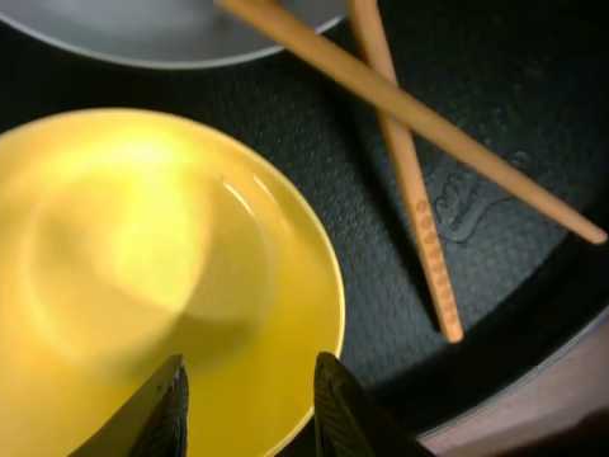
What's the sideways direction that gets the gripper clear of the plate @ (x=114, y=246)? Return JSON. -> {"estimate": "right"}
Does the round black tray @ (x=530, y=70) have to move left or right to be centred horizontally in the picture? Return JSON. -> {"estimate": "left"}
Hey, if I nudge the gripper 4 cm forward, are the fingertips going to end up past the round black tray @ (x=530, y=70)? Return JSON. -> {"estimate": false}
